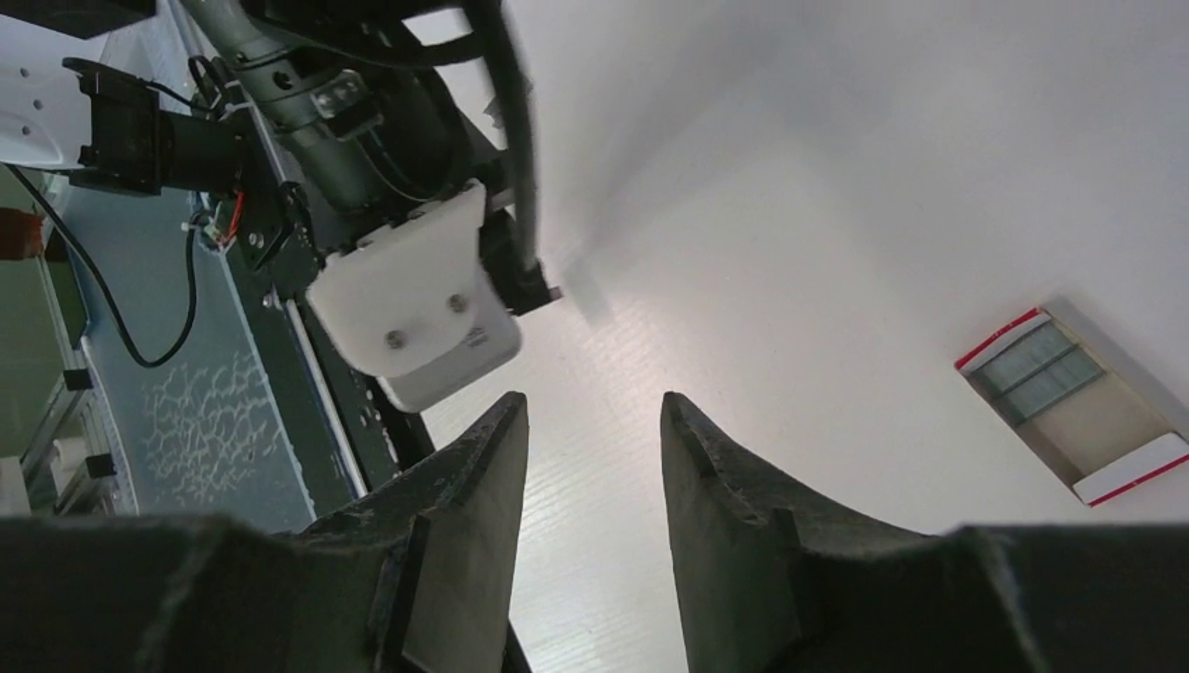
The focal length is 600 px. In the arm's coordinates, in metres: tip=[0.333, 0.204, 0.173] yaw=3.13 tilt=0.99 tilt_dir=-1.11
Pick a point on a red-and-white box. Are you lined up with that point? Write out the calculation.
Red-and-white box: at (1073, 407)
Where the gripper would land if lowered straight down: (791, 359)
Error right in the image ~ 0.107 m
Error up in the image ~ -0.014 m
Image right, in the arm's axes = (cos(yaw), sin(yaw)) = (cos(3.13), sin(3.13)) = (-1.000, 0.012)
Image up, in the arm's axes = (-sin(yaw), cos(yaw)) = (-0.012, -1.000)
Move = error right * image right + error up * image up = 0.107 * (-1.000, 0.012) + (-0.014) * (-0.012, -1.000) = (-0.107, 0.015) m
Target = tip + move = (0.333, 0.204) + (-0.107, 0.015) = (0.226, 0.219) m
Distance to move = sqrt((-0.107)**2 + 0.015**2) = 0.108 m
Lined up (within 0.02 m)? 0.108 >= 0.02, so no
